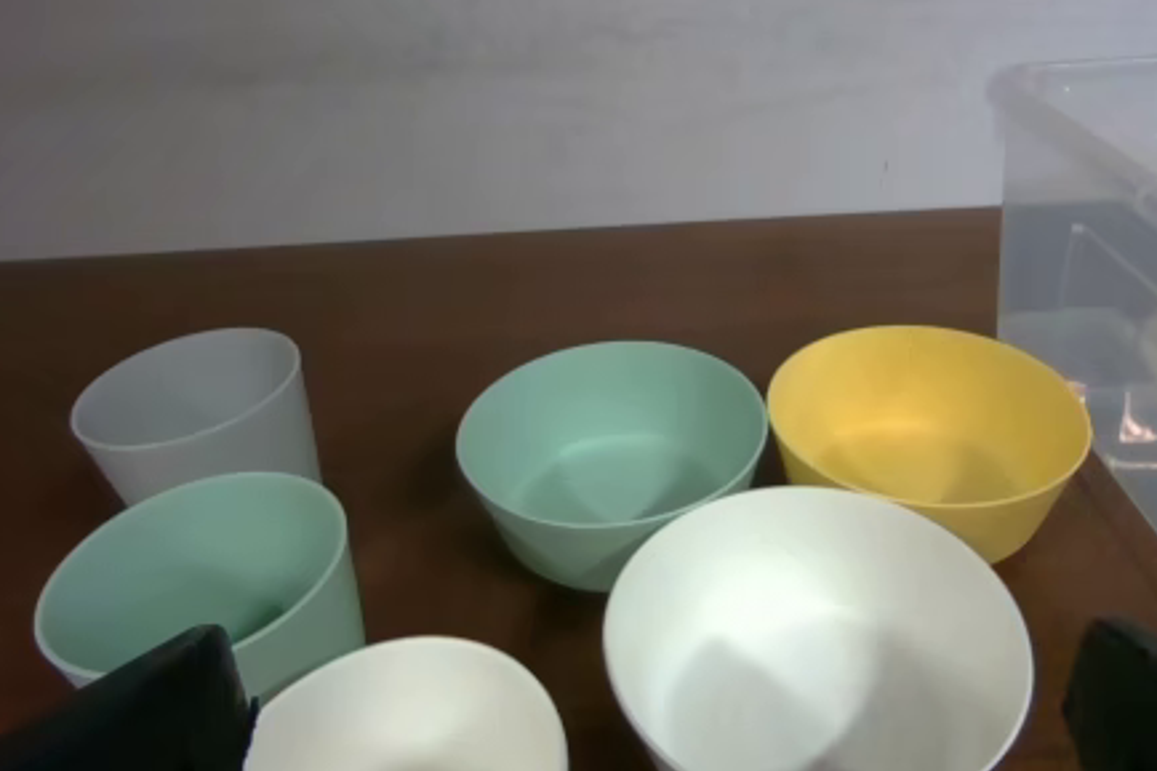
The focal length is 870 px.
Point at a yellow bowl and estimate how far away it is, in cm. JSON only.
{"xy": [926, 417], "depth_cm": 38.9}
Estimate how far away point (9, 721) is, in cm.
29.1
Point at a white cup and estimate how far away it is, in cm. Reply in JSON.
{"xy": [158, 404], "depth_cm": 32.7}
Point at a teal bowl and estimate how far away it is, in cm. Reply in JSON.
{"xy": [614, 436], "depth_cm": 39.3}
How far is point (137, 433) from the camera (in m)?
0.318
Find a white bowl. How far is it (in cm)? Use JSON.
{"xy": [819, 644], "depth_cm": 28.3}
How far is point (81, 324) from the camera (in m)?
0.545
